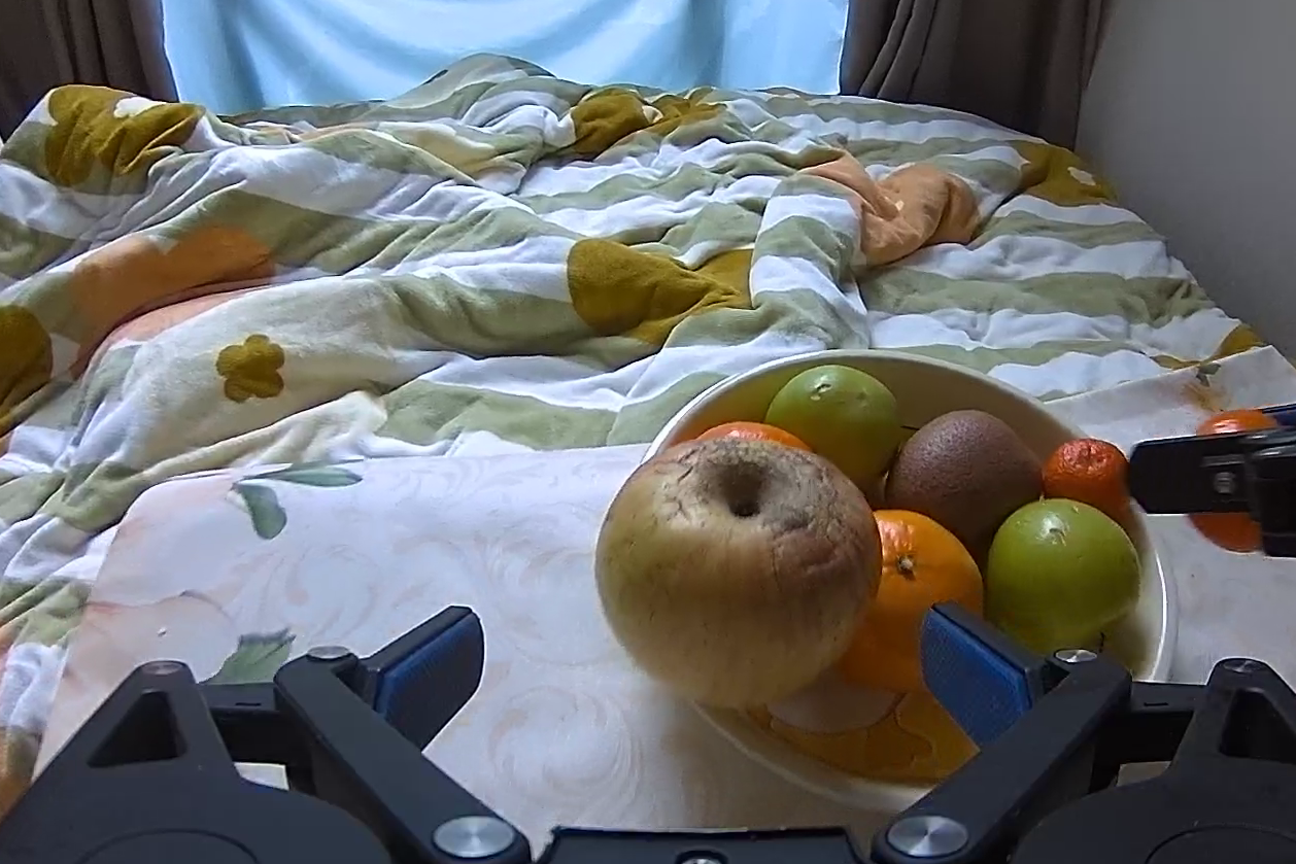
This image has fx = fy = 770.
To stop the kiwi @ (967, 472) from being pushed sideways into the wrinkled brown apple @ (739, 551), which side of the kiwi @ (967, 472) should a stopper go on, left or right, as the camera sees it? left
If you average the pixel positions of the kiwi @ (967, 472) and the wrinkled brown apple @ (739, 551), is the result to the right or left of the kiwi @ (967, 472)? left
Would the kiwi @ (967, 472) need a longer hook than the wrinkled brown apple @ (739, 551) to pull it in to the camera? yes
